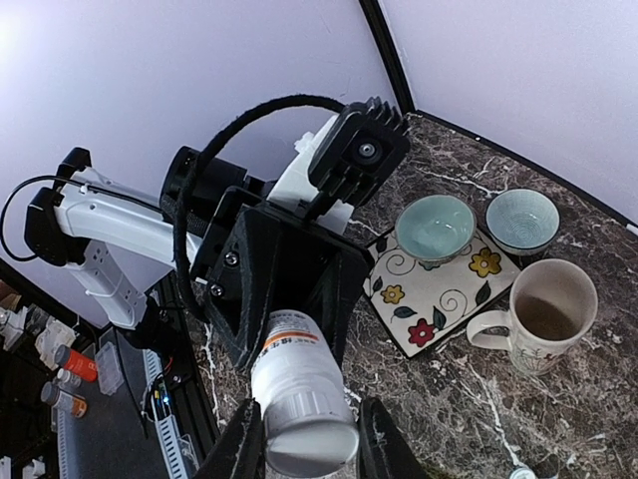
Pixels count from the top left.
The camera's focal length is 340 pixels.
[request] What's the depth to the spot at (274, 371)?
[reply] 103 mm
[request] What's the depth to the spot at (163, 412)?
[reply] 535 mm
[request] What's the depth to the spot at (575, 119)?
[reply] 397 mm
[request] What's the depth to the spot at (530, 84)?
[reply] 440 mm
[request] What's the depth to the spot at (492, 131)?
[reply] 606 mm
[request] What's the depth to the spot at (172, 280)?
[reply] 767 mm
